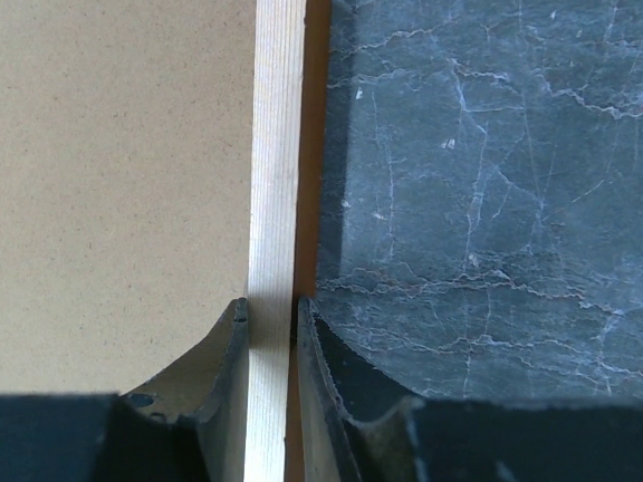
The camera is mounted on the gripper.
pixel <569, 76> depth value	0.129 metres.
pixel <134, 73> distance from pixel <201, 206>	0.052 metres.
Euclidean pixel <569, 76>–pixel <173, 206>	0.123 metres.
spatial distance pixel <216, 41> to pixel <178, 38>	0.014 metres.
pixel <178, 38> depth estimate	0.157 metres.
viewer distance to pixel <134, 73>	0.162 metres.
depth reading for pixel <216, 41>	0.153 metres.
